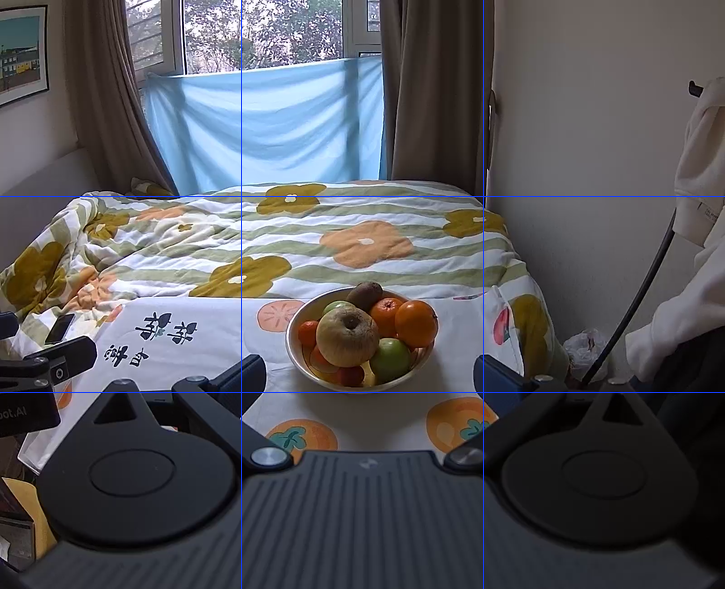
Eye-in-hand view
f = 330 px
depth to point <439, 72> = 129 cm
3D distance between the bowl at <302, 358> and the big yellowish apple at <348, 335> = 11 cm
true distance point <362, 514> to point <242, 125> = 185 cm
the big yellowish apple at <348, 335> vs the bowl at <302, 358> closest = the big yellowish apple
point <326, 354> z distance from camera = 38 cm
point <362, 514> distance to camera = 4 cm
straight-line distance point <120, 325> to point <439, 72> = 151 cm
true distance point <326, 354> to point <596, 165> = 89 cm
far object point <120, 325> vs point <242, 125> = point <242, 125>
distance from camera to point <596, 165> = 75 cm
